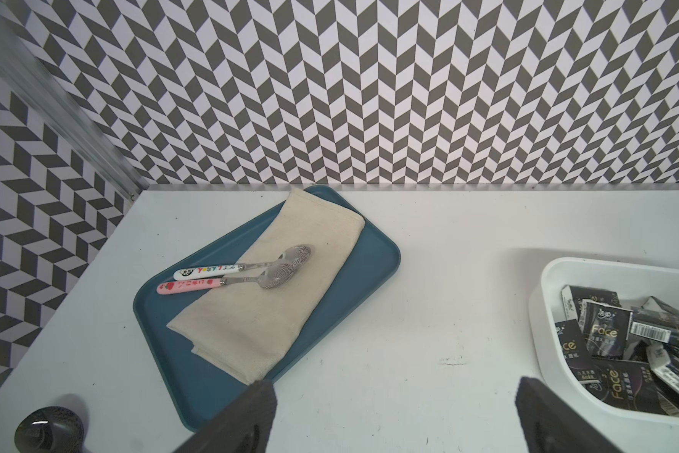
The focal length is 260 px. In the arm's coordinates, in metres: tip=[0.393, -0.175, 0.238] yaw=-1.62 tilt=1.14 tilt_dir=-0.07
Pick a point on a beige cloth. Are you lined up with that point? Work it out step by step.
Beige cloth: pixel (243, 323)
Spot straight below the gripper: (365, 423)
Gap right in the image ≈ -0.156 m
Gap up in the image ≈ 0.095 m
Image right, in the arm's axes = (cos(yaw), sin(yaw)) = (cos(-1.62), sin(-1.62)) = (-0.049, -0.999)
Image up, in the arm's axes = (-sin(yaw), cos(yaw)) = (0.999, -0.049)
Move = gap right × image right + gap up × image up = -0.156 × (-0.049, -0.999) + 0.095 × (0.999, -0.049) = (0.103, 0.151) m
Target = tip + move = (0.393, -0.175) + (0.103, 0.151) = (0.496, -0.024) m
Distance to move = √(0.103² + 0.151²) = 0.183 m
Lined up (within 0.02 m)? 0.183 ≥ 0.02, so no
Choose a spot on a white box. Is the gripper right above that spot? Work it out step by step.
White box: pixel (637, 431)
Spot straight below the gripper: (365, 423)
Gap right in the image ≈ 0.294 m
Gap up in the image ≈ -0.008 m
Image right, in the arm's axes = (cos(yaw), sin(yaw)) = (cos(-1.62), sin(-1.62)) = (-0.049, -0.999)
Image up, in the arm's axes = (-sin(yaw), cos(yaw)) = (0.999, -0.049)
Move = gap right × image right + gap up × image up = 0.294 × (-0.049, -0.999) + (-0.008) × (0.999, -0.049) = (-0.022, -0.293) m
Target = tip + move = (0.393, -0.175) + (-0.022, -0.293) = (0.371, -0.468) m
Distance to move = √((-0.022)² + (-0.293)²) = 0.294 m
Lined up (within 0.02 m)? 0.294 ≥ 0.02, so no
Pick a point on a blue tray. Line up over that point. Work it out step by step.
Blue tray: pixel (202, 388)
Spot straight below the gripper: (365, 423)
Gap right in the image ≈ -0.187 m
Gap up in the image ≈ 0.029 m
Image right, in the arm's axes = (cos(yaw), sin(yaw)) = (cos(-1.62), sin(-1.62)) = (-0.049, -0.999)
Image up, in the arm's axes = (-sin(yaw), cos(yaw)) = (0.999, -0.049)
Move = gap right × image right + gap up × image up = -0.187 × (-0.049, -0.999) + 0.029 × (0.999, -0.049) = (0.038, 0.185) m
Target = tip + move = (0.393, -0.175) + (0.038, 0.185) = (0.431, 0.010) m
Distance to move = √(0.038² + 0.185²) = 0.189 m
Lined up before the move (within 0.02 m)? 0.189 ≥ 0.02, so no
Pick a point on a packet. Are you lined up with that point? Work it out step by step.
Packet: pixel (576, 294)
Spot straight below the gripper: (365, 423)
Gap right in the image ≈ 0.278 m
Gap up in the image ≈ 0.131 m
Image right, in the arm's axes = (cos(yaw), sin(yaw)) = (cos(-1.62), sin(-1.62)) = (-0.049, -0.999)
Image up, in the arm's axes = (-sin(yaw), cos(yaw)) = (0.999, -0.049)
Move = gap right × image right + gap up × image up = 0.278 × (-0.049, -0.999) + 0.131 × (0.999, -0.049) = (0.117, -0.284) m
Target = tip + move = (0.393, -0.175) + (0.117, -0.284) = (0.510, -0.459) m
Distance to move = √(0.117² + (-0.284)²) = 0.307 m
Lined up (within 0.02 m)? 0.307 ≥ 0.02, so no
